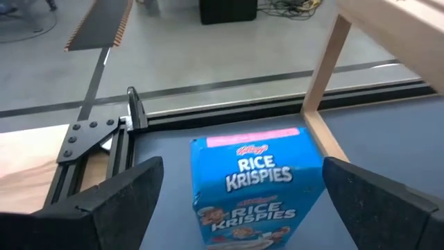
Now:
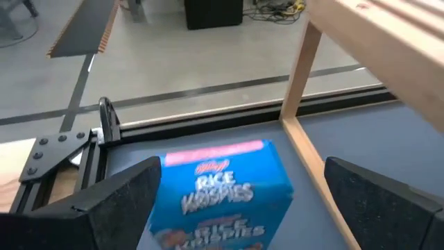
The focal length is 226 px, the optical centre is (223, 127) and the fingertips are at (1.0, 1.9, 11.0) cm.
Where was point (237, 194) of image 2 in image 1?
[276, 176]
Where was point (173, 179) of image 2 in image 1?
[216, 160]
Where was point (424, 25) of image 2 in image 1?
out of view
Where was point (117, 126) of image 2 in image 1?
[144, 114]
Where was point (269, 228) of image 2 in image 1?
[300, 212]
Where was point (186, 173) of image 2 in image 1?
[229, 155]
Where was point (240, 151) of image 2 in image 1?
[278, 136]
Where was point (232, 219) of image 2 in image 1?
[268, 200]
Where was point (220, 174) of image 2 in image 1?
[259, 158]
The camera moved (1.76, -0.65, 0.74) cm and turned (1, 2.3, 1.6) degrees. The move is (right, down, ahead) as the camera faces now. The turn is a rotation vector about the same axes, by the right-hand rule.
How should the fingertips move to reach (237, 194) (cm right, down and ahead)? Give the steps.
Match in image 1: (276, 176)
Lens distortion: small
Without the rotation = (276, 176) rotated by (-1, -2.3, -1.6) degrees = (268, 178)
Shift in x = 268 - 237 = 31 px
Pixels from centre = 268 - 223 = 45 px
Depth = (focal length × move right - pixels from centre × move ahead) / shift = (226 × 1.76 - 45 × 0.74) / 31 = (397.76 - 33.3) / 31 = 364.46 / 31 = 11.8 cm
Right of the camera = (x - centre x) × depth / focal length = (237 - 223) × 11.8 / 226 = 0.7 cm
Down from the camera = (y - centre y) × depth / focal length = (194 - 127) × 11.8 / 226 = 3.5 cm
From the fingertips = (right, down, depth) - fingertips = (0.7, 3.5, 11.8) - (1.0, 1.9, 11.0) = (-0.3, 1.6, 0.8) cm
Between the fingers? maybe
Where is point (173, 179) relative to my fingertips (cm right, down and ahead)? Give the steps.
Match in image 1: (216, 160)
Lens distortion: small
Without the rotation = (216, 160) rotated by (-1, -2.3, -1.6) degrees = (208, 164)
Shift in x = 208 - 173 = 35 px
Pixels from centre = 208 - 223 = -15 px
Depth = (focal length × move right - pixels from centre × move ahead) / shift = (226 × 1.76 - (-15) × 0.74) / 35 = (397.76 - (-11.1)) / 35 = 408.86 / 35 = 11.7 cm
Right of the camera = (x - centre x) × depth / focal length = (173 - 223) × 11.7 / 226 = -2.6 cm
Down from the camera = (y - centre y) × depth / focal length = (179 - 127) × 11.7 / 226 = 2.7 cm
From the fingertips = (right, down, depth) - fingertips = (-2.6, 2.7, 11.7) - (1.0, 1.9, 11.0) = (-3.6, 0.8, 0.7) cm
Between the fingers? maybe
